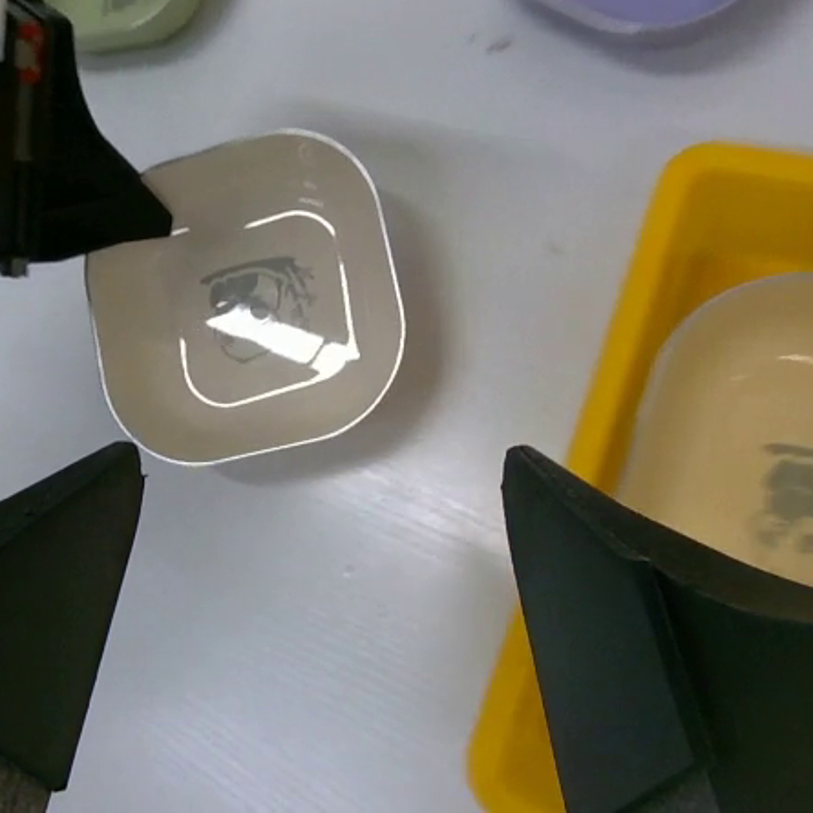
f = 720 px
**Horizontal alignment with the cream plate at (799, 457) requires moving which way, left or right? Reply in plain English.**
To center on the cream plate at (799, 457), the arm must translate right.

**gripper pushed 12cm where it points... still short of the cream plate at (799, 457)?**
no

